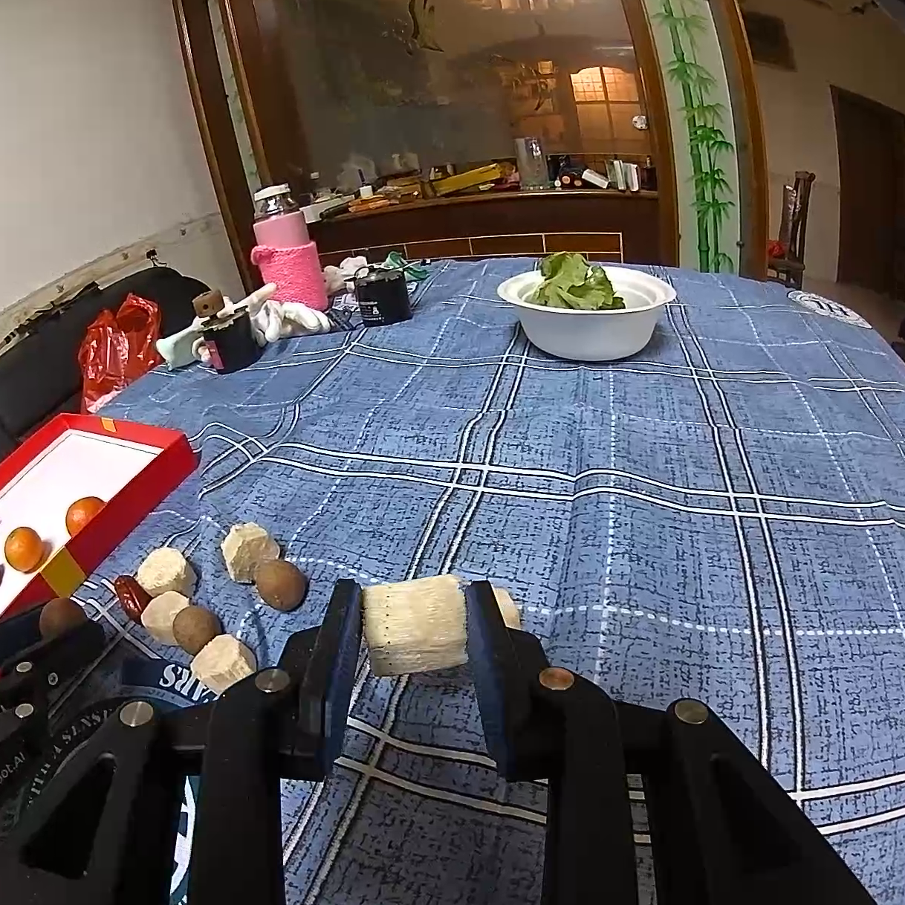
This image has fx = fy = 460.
Under the rule 'ignore the pink bottle located at 284,254 unless it is the farther of it and the round brown fruit located at 279,582 from the lens', is the pink bottle located at 284,254 ignored?
[A] no [B] yes

[A]

With the gripper at the image centre, which of its sides is less likely to bump the pink bottle located at 284,254, right or left?
[A] right [B] left

[A]

Reading the picture as a north-up map, is the pink bottle located at 284,254 further north than the round brown fruit located at 279,582?
[A] yes [B] no

[A]

Suppose a depth sensor read the pink bottle located at 284,254 as exactly as far away as the round brown fruit located at 279,582, and the reading for the round brown fruit located at 279,582 was accurate. Was the reading for the pink bottle located at 284,254 too low or too high?
[A] too high [B] too low

[B]

